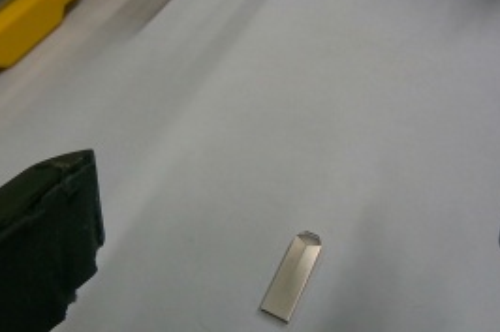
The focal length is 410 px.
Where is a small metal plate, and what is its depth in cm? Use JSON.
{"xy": [292, 276], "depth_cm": 16.7}
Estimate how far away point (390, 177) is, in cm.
19.3
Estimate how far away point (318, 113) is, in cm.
21.9
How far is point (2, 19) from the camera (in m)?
0.245
